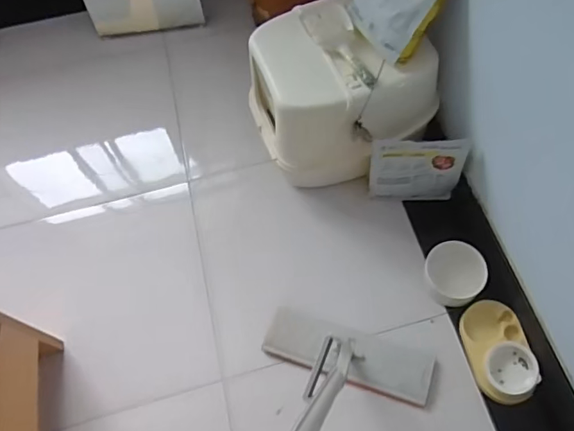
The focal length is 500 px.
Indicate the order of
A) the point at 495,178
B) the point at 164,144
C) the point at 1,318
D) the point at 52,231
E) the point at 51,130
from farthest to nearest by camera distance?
the point at 164,144 > the point at 51,130 > the point at 52,231 > the point at 495,178 > the point at 1,318

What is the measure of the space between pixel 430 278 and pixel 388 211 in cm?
23.7

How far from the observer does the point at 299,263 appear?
4.861ft

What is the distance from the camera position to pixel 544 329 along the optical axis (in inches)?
46.19

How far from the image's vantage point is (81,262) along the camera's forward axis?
1.612 metres

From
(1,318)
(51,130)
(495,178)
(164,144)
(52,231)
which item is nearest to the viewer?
(1,318)

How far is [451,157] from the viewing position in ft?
4.283

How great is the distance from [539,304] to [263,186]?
82.2 cm

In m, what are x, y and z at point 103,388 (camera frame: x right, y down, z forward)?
(-0.446, 0.421, 1.300)

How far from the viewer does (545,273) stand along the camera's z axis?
3.756 ft

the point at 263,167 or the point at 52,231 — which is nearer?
the point at 263,167

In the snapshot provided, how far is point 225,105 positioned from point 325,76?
2.855 feet

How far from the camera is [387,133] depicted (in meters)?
1.295

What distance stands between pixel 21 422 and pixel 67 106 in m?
1.151

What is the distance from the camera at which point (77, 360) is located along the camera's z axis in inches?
52.73

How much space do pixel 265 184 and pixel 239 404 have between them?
61.3 cm

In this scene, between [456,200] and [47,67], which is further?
[47,67]

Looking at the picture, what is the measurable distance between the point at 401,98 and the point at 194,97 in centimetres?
101.2

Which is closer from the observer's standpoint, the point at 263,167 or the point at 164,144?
the point at 263,167

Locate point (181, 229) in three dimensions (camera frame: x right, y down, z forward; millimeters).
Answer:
(-340, 44, 1679)

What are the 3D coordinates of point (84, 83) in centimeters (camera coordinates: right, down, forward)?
(-73.6, -48.7, 188.2)

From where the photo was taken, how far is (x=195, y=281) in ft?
4.826

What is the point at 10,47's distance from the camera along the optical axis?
1.815 metres
